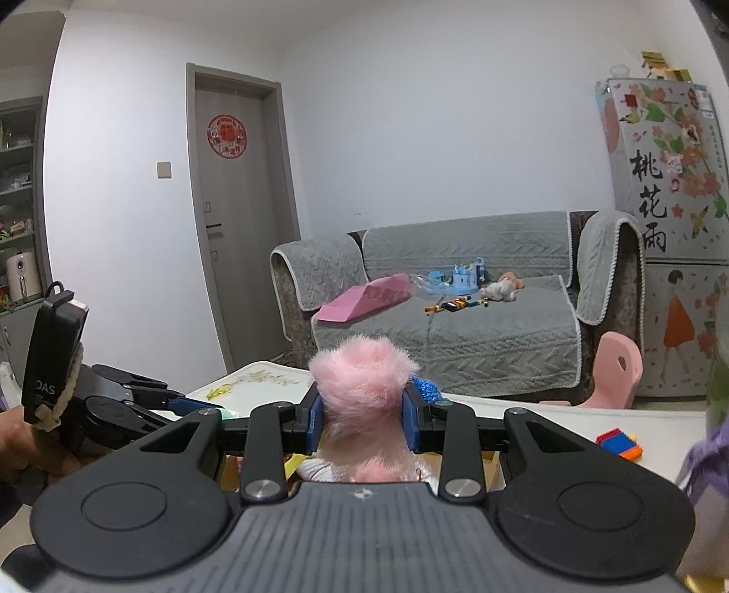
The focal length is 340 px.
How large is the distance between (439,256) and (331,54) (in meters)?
1.573

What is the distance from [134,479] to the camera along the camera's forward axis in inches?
2.00

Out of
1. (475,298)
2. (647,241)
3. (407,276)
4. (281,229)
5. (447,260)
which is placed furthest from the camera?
(281,229)

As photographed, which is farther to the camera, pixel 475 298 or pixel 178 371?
pixel 178 371

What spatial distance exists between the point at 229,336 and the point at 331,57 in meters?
1.948

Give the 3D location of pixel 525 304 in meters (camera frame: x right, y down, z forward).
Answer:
(0.631, -0.037, 1.227)

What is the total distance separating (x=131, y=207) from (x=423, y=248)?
59.83 inches

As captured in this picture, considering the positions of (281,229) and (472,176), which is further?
(281,229)

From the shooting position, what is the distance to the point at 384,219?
197.6cm

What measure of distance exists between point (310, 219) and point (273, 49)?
1410 millimetres

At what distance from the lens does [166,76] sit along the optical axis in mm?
1282

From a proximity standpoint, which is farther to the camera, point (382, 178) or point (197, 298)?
point (382, 178)

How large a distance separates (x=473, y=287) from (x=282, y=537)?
5.081 feet

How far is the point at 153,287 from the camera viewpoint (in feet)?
4.729

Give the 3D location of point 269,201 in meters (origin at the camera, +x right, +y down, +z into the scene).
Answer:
(-0.654, -0.765, 2.172)

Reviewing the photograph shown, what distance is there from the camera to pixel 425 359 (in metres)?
1.269

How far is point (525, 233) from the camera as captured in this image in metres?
1.456

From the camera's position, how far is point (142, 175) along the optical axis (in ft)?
4.310

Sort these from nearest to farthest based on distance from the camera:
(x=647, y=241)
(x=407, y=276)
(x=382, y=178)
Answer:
(x=647, y=241) < (x=407, y=276) < (x=382, y=178)

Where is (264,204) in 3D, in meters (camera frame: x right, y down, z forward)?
(-0.674, -0.734, 2.133)

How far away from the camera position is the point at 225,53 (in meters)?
1.570

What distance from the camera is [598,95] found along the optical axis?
1.055 m

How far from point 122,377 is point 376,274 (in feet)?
5.673
